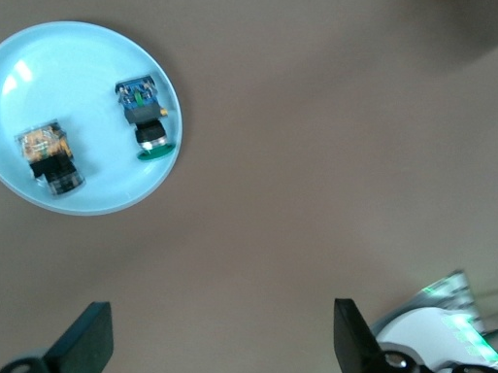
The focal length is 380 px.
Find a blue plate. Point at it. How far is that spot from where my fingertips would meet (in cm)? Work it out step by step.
Where the fingertips would meet: pixel (225, 307), depth ~ 16.4 cm
Blue plate: pixel (56, 69), depth ~ 34.8 cm
Forward = object depth - fingertip depth = 34.8 - 16.4 = 18.4 cm
Right of the fingertips ~ -16.8 cm
Down from the fingertips ~ -15.2 cm
Straight-line distance = sqrt(forward**2 + right**2 + down**2) = sqrt(18.4**2 + (-16.8)**2 + (-15.2)**2) = 29.2 cm
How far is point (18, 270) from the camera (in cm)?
40.7
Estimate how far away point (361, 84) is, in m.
0.42
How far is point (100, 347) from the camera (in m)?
0.14
